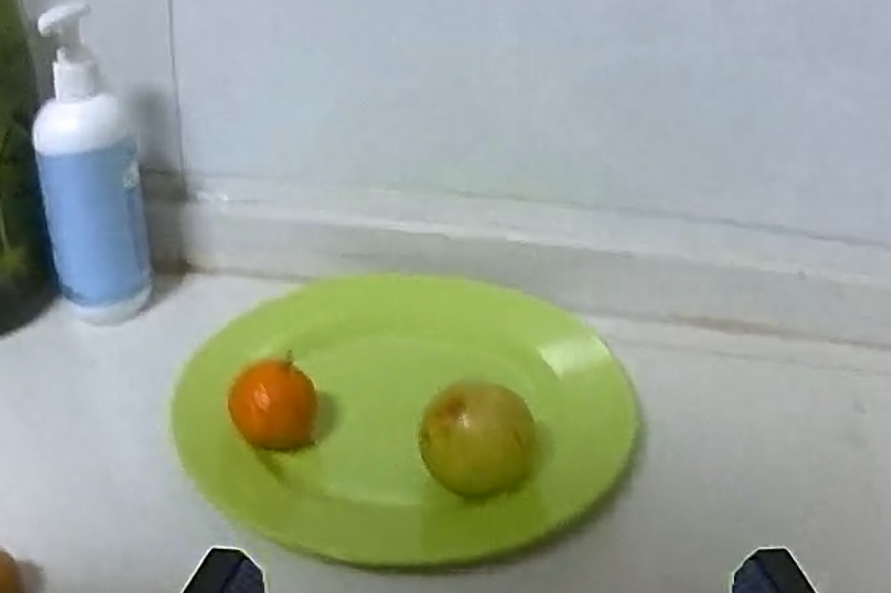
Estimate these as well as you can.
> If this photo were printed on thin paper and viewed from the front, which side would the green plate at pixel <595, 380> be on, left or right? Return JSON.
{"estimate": "right"}
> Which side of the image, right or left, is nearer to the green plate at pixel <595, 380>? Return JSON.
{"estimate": "right"}
